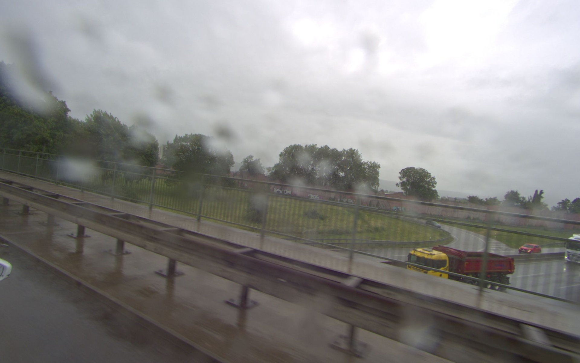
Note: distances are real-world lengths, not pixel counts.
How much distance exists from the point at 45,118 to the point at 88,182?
2727 cm

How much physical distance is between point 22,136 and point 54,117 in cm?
845

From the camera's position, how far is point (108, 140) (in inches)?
2557

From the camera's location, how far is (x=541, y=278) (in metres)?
4.68

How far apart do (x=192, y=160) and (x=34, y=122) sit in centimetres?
4025

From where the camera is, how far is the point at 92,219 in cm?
477

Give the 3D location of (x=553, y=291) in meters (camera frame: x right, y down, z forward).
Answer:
(4.09, 1.53, 4.65)

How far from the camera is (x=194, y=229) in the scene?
24.3ft

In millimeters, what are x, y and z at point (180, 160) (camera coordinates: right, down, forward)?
(-25904, -6458, 69557)

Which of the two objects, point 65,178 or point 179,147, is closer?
point 65,178

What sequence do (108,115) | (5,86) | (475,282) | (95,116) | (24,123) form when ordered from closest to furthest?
1. (475,282)
2. (24,123)
3. (5,86)
4. (95,116)
5. (108,115)

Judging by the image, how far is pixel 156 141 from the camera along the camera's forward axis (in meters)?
68.1

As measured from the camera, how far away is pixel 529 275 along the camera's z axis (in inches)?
187

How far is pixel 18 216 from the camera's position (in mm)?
6653

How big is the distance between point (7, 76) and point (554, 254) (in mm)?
49263

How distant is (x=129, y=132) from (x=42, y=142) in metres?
39.5

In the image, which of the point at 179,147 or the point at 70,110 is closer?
the point at 70,110

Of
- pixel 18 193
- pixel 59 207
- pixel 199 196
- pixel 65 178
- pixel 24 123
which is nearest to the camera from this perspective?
pixel 59 207

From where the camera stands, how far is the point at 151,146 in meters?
67.3

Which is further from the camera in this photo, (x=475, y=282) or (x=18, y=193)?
(x=475, y=282)

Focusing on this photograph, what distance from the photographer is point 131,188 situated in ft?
34.3

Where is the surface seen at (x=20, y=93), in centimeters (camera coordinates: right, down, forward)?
(-2887, -987, 3185)

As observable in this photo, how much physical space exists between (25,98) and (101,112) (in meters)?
29.6
